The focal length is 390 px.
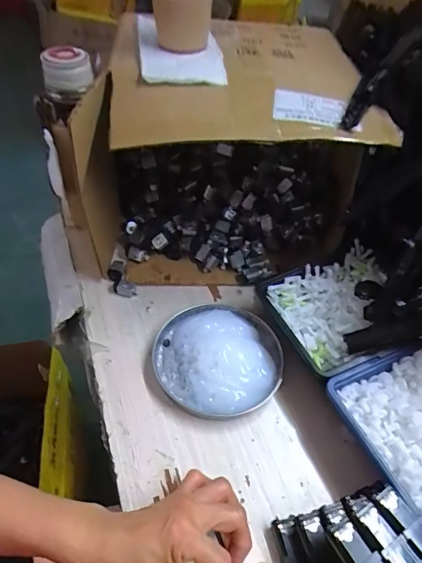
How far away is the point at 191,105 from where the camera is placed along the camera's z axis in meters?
0.424

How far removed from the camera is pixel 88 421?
1.023m

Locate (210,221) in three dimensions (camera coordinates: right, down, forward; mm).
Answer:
(-1, -86, 568)

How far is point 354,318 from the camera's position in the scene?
432mm

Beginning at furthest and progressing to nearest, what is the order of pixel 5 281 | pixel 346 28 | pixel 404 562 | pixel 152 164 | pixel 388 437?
pixel 5 281, pixel 346 28, pixel 152 164, pixel 388 437, pixel 404 562

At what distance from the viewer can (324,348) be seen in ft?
1.394

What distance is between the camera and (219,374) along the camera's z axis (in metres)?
0.411

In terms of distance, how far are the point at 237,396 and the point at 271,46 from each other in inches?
16.45

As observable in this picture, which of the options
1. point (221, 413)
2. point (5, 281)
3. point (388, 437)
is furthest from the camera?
point (5, 281)

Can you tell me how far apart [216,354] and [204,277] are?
14.4 centimetres

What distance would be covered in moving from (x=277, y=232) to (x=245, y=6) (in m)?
1.583

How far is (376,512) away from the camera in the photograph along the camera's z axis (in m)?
0.284

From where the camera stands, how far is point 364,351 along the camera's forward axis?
1.328ft

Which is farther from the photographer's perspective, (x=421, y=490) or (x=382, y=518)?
(x=421, y=490)

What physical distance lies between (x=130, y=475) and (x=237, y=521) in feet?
0.401

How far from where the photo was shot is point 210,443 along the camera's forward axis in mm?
385

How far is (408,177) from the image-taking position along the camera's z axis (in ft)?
1.370

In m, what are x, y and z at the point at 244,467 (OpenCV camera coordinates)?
(0.033, 0.183, 0.373)

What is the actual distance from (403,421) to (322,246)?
258mm

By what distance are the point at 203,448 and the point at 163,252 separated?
0.276 meters

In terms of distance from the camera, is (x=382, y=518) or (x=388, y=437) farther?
(x=388, y=437)

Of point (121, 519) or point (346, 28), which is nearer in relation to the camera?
point (121, 519)

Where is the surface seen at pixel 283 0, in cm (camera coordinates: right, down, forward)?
(31.6, -121.6, 176.8)
